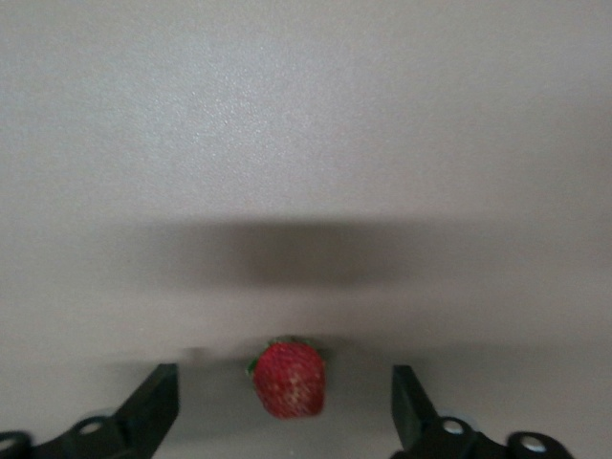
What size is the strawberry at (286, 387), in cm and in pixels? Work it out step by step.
Physical size ≈ 3.4 cm
Opposite edges: (286, 336), (286, 418)
Size in the image = 418 - 336 = 82 px
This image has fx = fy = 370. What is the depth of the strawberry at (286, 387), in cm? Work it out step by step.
Depth = focal length · physical size / size in the image = 370 · 3.4 / 82 = 15.3 cm
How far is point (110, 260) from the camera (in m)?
0.16
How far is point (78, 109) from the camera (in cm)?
14.7
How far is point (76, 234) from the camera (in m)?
0.15
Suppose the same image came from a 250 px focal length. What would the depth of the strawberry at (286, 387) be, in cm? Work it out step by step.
Depth = focal length · physical size / size in the image = 250 · 3.4 / 82 = 10.4 cm
